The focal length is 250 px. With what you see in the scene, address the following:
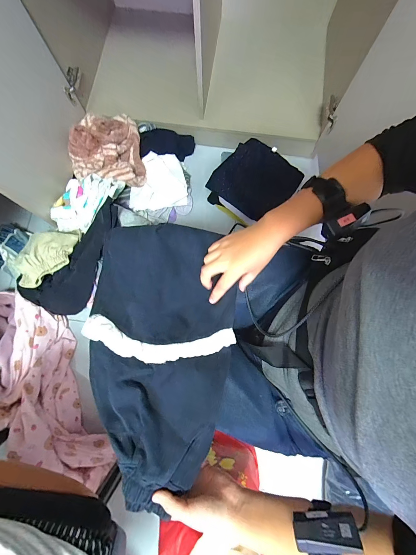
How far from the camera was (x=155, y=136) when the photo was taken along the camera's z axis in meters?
0.97

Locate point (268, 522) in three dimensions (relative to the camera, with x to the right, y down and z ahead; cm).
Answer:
(7.9, 32.1, 32.1)

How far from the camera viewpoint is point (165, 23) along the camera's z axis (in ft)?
3.86

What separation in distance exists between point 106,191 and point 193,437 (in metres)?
0.76

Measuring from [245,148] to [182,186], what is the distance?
10.21 inches

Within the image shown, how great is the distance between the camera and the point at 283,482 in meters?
0.81

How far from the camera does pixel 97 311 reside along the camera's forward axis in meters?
0.42

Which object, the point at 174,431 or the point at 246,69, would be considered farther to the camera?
the point at 246,69

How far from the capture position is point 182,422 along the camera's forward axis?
37.5 cm

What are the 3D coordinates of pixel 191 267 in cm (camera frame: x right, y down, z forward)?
(-2.9, -1.8, 43.2)

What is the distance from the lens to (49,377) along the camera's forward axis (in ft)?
2.71

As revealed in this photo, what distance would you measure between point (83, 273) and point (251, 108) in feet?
4.33

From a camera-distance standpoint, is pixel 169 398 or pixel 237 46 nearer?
pixel 169 398

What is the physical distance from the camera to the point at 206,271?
0.40m

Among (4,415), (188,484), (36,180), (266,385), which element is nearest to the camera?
(188,484)

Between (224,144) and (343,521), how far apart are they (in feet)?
3.67

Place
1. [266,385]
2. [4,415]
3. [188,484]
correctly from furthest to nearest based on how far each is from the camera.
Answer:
[4,415] > [266,385] > [188,484]

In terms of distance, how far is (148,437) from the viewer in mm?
365

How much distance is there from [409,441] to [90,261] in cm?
80.0

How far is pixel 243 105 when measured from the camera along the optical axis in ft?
4.63

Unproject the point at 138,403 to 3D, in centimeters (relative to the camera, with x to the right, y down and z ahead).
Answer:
(-10.8, 19.5, 37.9)

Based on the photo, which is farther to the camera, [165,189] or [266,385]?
[165,189]

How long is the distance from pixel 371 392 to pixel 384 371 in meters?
0.02
